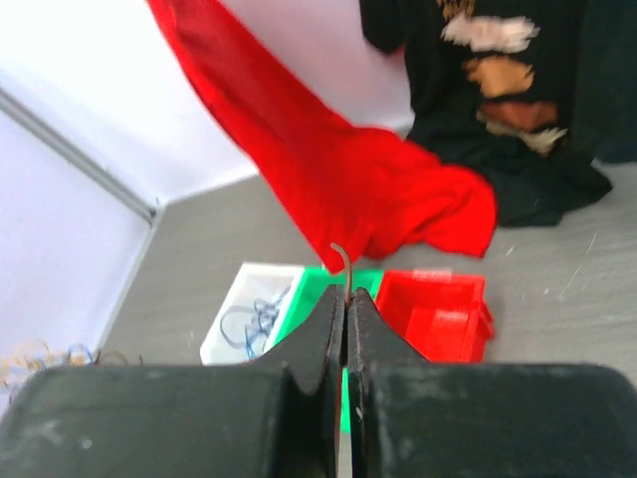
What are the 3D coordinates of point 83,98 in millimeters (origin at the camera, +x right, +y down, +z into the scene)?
(-459, -276, 881)

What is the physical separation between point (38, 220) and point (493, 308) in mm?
885

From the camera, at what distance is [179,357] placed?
0.733 metres

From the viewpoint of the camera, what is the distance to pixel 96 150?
994 mm

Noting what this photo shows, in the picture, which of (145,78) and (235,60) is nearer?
(235,60)

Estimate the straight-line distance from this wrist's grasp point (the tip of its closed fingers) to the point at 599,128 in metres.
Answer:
0.297

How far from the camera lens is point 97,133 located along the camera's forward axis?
951mm

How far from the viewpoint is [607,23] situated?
0.278 meters

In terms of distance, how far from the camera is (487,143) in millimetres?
594

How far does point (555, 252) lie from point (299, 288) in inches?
12.56

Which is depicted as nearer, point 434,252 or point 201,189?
point 434,252

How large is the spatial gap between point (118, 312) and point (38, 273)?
169mm

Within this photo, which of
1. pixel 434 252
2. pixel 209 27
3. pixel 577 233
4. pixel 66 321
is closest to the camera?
pixel 209 27

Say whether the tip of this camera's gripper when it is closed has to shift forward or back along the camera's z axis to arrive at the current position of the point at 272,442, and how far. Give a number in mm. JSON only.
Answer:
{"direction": "back", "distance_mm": 114}

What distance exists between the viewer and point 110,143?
0.971m

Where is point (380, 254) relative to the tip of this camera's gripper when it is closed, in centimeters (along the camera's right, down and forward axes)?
(8.1, 0.2, 46.5)

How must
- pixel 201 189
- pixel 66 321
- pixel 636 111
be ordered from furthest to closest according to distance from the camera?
pixel 201 189, pixel 66 321, pixel 636 111

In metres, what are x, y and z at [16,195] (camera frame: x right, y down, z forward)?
(-0.587, -0.084, 0.885)

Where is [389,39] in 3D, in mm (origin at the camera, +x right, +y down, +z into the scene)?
(108, -301, 645)

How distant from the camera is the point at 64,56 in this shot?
80.9 centimetres

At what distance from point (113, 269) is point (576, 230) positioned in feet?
3.122

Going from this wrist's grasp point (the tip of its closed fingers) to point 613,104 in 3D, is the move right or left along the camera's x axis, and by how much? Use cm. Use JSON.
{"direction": "right", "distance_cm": 21.2}

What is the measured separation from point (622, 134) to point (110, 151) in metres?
0.974

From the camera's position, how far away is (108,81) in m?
0.837

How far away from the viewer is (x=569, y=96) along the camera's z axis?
1.345 feet

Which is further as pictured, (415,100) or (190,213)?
(190,213)

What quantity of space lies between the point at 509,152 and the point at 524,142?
2.3 centimetres
